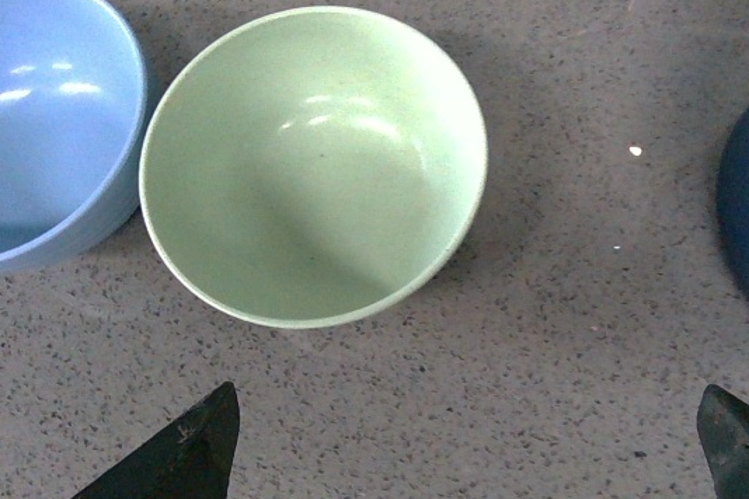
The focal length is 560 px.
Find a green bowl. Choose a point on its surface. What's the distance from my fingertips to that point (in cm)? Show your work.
Where the fingertips would meet: pixel (455, 397), depth ≈ 10.0 cm
Green bowl: pixel (313, 166), depth ≈ 27.0 cm
Forward = object depth − fingertip depth = 27.0 − 10.0 = 17.0 cm
Right of the fingertips ≈ -5.5 cm
Down from the fingertips ≈ -7.4 cm
Straight-line distance = √(forward² + right² + down²) = √(17.0² + (-5.5)² + (-7.4)²) = 19.3 cm
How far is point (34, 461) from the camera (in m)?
0.24
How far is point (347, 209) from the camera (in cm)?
26.5
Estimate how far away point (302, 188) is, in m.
0.27
